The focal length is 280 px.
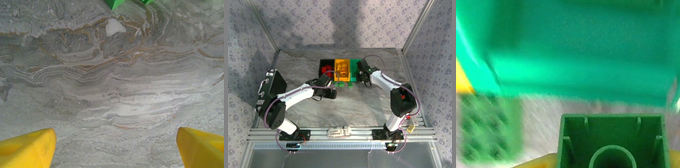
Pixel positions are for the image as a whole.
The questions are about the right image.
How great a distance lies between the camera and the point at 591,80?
13.9 cm

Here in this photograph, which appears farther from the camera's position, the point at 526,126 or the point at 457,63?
the point at 526,126

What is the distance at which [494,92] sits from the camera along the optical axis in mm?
156

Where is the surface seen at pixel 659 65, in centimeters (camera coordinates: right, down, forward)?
(4.5, -0.9, 13.1)

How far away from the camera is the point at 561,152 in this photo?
0.079 meters

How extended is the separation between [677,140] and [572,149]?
0.358 feet

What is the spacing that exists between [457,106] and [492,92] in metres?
0.042

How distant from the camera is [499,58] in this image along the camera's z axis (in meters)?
0.139

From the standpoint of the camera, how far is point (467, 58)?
13.6 centimetres

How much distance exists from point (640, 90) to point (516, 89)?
2.56 inches

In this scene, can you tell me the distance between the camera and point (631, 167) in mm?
80

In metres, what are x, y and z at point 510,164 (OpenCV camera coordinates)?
(-0.037, 0.052, 0.193)

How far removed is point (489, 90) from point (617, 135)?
8.9cm

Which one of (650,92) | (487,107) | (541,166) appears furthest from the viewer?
(487,107)

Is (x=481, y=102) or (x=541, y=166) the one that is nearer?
(x=541, y=166)

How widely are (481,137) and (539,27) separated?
7.4 cm

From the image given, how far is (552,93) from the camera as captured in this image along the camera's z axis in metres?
0.151

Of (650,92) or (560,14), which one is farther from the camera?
(560,14)

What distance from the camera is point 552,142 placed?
187 millimetres

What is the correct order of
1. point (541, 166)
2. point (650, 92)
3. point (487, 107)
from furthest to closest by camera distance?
point (487, 107) > point (650, 92) > point (541, 166)

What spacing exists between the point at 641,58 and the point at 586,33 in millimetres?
38

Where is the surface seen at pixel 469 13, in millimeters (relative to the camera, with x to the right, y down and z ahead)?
(-42, -30, 125)

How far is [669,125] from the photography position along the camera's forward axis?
0.566 feet
